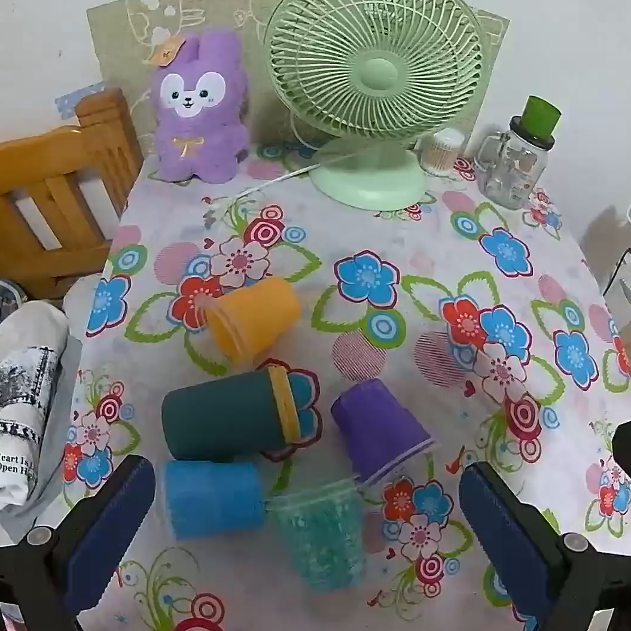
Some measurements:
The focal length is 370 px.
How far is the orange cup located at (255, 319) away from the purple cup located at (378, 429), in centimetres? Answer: 14.2 centimetres
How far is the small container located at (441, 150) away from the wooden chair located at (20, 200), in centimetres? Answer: 78.7 centimetres
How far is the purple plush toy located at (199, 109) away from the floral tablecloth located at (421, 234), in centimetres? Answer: 34.2 centimetres
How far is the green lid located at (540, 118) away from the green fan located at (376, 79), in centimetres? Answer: 28.8 centimetres
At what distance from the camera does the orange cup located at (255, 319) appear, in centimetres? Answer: 32.4 centimetres
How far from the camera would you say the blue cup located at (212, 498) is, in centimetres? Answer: 25.0 centimetres
